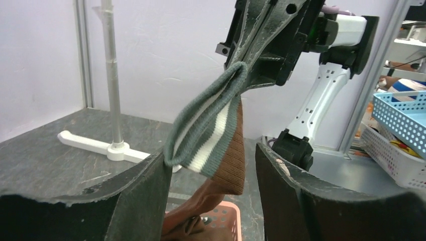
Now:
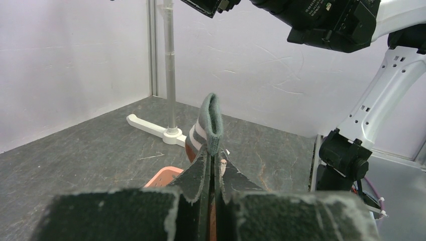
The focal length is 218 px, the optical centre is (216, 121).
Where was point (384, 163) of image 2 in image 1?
[316, 155]
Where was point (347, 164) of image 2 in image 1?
[299, 160]
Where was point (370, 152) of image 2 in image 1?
[312, 148]
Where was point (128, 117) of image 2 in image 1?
[60, 134]
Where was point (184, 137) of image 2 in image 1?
[134, 151]
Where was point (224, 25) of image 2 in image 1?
[166, 32]
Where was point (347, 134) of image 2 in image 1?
[295, 133]
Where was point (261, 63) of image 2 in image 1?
[206, 70]
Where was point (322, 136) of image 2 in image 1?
[266, 137]
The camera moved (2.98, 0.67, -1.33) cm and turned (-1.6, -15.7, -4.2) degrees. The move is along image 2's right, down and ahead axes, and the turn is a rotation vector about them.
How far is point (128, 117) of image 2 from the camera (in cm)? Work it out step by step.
In image 1: (60, 134)
Lens distortion: small
Corrected for the turn = (60, 134) rotated by (1.6, 15.7, 4.2) degrees = (137, 119)
Parallax in x = 137 - 128 = 9 px, too small to triangulate
Depth ≈ 72.4 cm
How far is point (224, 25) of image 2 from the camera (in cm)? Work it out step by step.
In image 1: (166, 32)
Lens distortion: small
Corrected for the turn = (166, 32) rotated by (1.6, 15.7, 4.2) degrees = (233, 25)
Parallax in x = 233 - 224 = 9 px, too small to triangulate
Depth ≈ 78.4 cm
